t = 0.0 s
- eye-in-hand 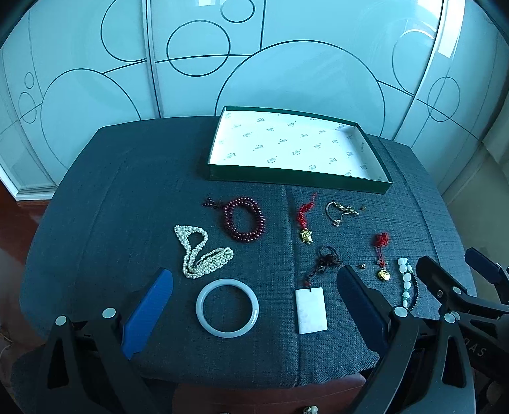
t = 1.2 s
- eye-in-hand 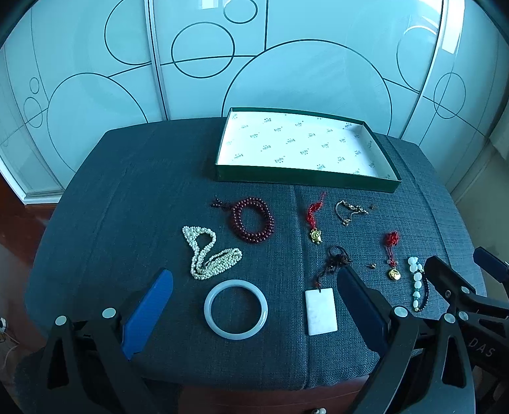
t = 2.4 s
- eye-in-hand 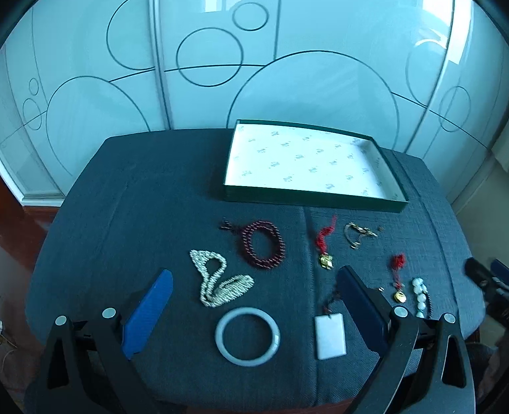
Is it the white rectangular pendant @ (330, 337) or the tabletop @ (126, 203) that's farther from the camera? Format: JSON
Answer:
{"result": "tabletop"}
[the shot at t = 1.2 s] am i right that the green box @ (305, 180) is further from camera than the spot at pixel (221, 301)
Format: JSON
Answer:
{"result": true}
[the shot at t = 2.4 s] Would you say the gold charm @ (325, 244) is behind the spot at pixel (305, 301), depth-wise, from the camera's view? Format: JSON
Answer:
{"result": true}
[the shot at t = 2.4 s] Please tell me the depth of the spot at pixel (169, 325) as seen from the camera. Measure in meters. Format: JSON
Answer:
{"result_m": 0.193}
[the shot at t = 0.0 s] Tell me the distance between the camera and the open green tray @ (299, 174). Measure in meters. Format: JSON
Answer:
{"result_m": 0.305}
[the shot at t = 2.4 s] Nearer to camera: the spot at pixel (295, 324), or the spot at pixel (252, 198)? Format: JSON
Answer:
{"result": "spot at pixel (295, 324)"}
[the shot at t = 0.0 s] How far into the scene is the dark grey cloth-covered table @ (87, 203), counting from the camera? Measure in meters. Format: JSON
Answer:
{"result_m": 0.276}
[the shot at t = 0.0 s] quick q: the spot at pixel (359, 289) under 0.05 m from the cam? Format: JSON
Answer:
{"result": false}
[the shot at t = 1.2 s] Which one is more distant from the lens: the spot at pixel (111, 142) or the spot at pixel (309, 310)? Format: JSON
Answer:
{"result": "spot at pixel (111, 142)"}
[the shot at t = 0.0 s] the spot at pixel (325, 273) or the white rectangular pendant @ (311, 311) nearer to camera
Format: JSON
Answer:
{"result": "white rectangular pendant @ (311, 311)"}
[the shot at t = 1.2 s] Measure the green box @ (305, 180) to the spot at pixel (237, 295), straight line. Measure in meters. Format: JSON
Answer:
{"result_m": 0.200}
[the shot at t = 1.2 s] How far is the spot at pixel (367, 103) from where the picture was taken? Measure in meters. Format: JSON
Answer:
{"result_m": 0.440}
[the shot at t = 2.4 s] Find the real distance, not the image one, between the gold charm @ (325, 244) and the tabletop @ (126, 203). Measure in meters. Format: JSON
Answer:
{"result_m": 0.330}
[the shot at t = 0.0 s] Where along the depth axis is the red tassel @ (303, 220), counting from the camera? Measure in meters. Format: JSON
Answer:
{"result_m": 0.280}
